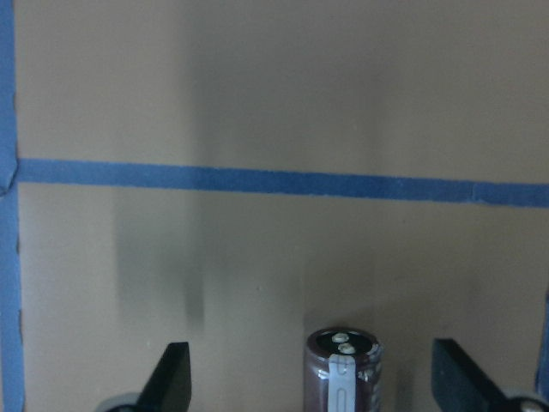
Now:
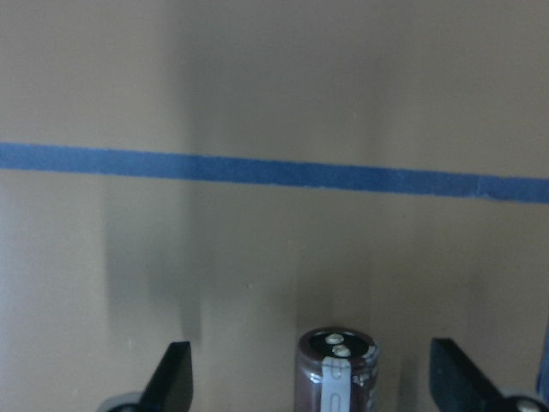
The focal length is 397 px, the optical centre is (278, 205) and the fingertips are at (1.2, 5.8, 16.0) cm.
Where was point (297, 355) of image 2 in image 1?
[305, 353]
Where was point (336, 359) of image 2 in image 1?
[341, 356]
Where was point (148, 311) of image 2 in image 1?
[165, 313]
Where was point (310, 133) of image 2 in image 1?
[314, 145]
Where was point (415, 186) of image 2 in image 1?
[413, 193]
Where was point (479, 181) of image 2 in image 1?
[474, 187]
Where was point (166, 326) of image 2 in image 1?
[182, 328]
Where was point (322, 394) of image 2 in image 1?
[329, 389]
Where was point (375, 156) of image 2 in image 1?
[375, 165]
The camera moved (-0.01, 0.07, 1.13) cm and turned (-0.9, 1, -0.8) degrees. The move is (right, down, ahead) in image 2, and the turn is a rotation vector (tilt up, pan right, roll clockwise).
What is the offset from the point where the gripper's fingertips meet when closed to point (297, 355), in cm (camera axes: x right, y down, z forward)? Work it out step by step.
Match in image 1: (305, 353)
Lens distortion: small
With the camera's turn undone = (305, 353) rotated by (0.9, -1, 0.8) degrees = (296, 346)
Parallax in y = 346 − 355 = -9 px, too small to triangulate
Estimated depth ≈ 15.5 cm
Right of the camera = (x − centre x) × depth ÷ focal length = (297 − 278) × 15.5 ÷ 397 = 0.7 cm
Down from the camera = (y − centre y) × depth ÷ focal length = (355 − 205) × 15.5 ÷ 397 = 5.9 cm
Offset = (right, down, depth) − fingertips = (0.7, 5.9, 15.5) − (1.2, 5.8, 16.0) = (-0.5, 0.1, -0.5) cm
Would the fingertips close on that exact spot? yes
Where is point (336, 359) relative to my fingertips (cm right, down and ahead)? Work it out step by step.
Match in image 1: (341, 356)
Lens distortion: small
With the camera's turn undone = (341, 356) rotated by (0.9, -1, 0.8) degrees = (332, 349)
Parallax in y = 349 − 359 = -10 px
Pixels from centre = 349 − 205 = 144 px
Depth = (focal length × move down − pixels from centre × move ahead) ÷ parallax = (397 × 0.07 − 144 × 1.13) ÷ (-10) = (27.79 − 162.72) ÷ (-10) = -134.93 ÷ (-10) = 13.5 cm
Right of the camera = (x − centre x) × depth ÷ focal length = (336 − 278) × 13.5 ÷ 397 = 2.0 cm
Down from the camera = (y − centre y) × depth ÷ focal length = (359 − 205) × 13.5 ÷ 397 = 5.2 cm
Offset = (right, down, depth) − fingertips = (2.0, 5.2, 13.5) − (1.2, 5.8, 16.0) = (0.8, -0.6, -2.5) cm
Would the fingertips close on that exact spot? yes
